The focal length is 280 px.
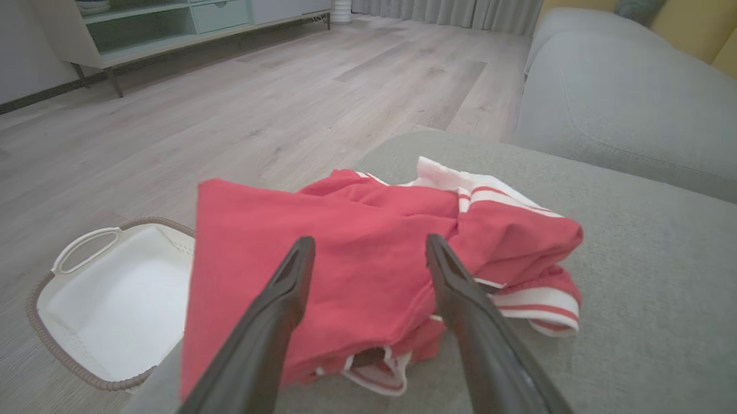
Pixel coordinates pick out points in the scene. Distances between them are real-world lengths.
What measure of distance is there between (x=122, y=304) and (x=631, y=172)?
85.4 centimetres

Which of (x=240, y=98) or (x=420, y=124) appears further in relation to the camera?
(x=240, y=98)

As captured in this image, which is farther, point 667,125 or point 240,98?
point 240,98

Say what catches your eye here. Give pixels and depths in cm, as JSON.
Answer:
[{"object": "pale wooden floor", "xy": [231, 115], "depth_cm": 120.5}]

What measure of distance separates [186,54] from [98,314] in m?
2.061

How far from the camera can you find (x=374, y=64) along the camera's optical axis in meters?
1.818

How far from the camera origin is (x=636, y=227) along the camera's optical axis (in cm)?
22.1

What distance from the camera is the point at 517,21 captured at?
2.803m

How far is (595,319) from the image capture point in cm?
16.1

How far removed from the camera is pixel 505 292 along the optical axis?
0.149 meters

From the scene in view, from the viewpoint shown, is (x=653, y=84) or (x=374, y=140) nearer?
(x=653, y=84)

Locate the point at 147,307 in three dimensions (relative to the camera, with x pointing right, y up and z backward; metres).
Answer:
(-0.374, -0.149, -0.462)

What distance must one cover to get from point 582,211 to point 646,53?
3.230 feet

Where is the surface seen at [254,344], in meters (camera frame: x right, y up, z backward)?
(-0.026, -0.029, -0.064)

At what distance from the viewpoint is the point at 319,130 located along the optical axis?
3.714ft

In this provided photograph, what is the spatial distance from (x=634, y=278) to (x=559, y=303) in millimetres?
92

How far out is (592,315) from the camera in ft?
0.536

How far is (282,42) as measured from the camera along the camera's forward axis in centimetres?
218.1
